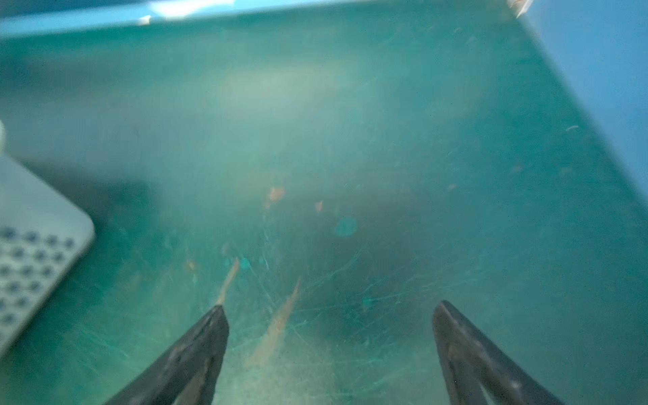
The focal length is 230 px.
> what is distance of pixel (115, 224) to the camera
I need it in inches.
Approximately 8.1 inches
> Given 10 inches, is pixel (434, 237) nearer the camera than that? Write 1 for yes and 0 for no.
1
> 4 inches: is pixel (361, 79) farther than that from the camera? Write 1 for yes and 0 for no.
1
